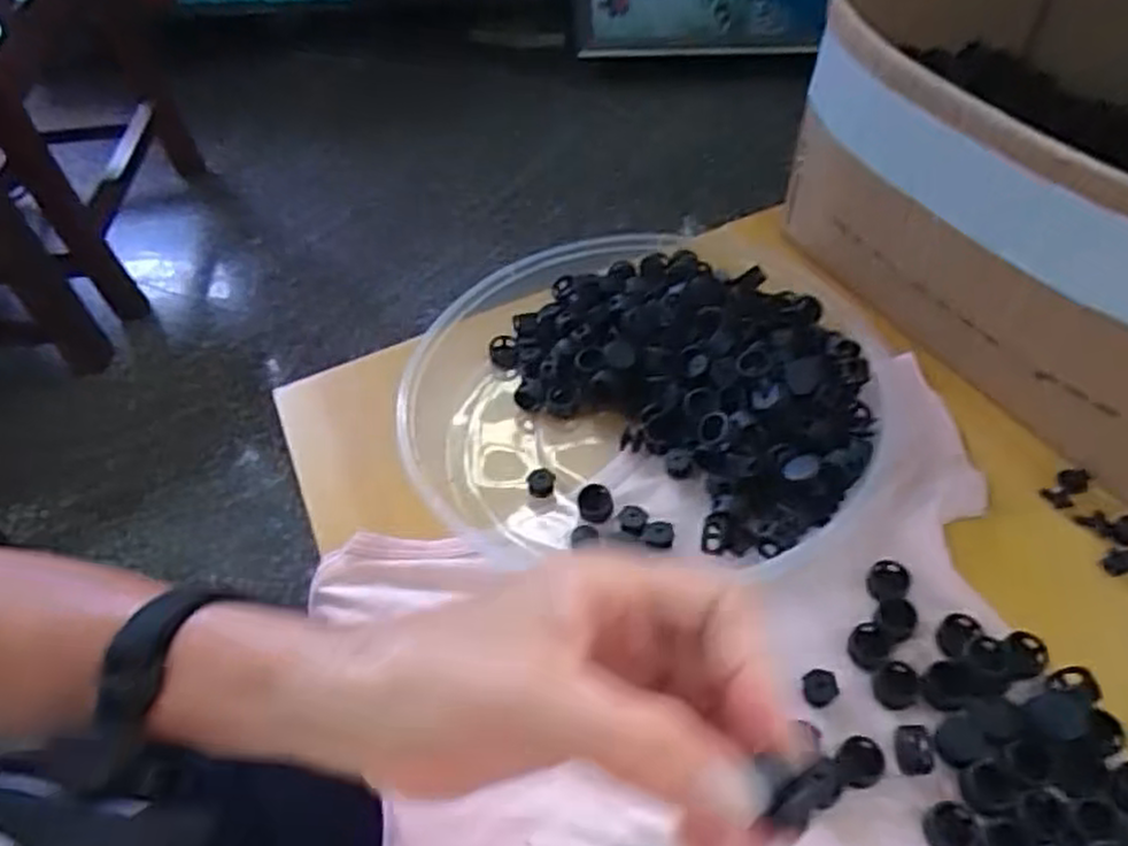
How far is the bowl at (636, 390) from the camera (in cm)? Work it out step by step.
Endpoints: (395, 399), (882, 399)
Actual size ≈ 25.3 cm
Size in pixels = 882 - 395 = 487 px
Focal length ≈ 800 px
Depth = focal length * actual size / size in pixels = 800 * 25.3 / 487 = 41.6 cm
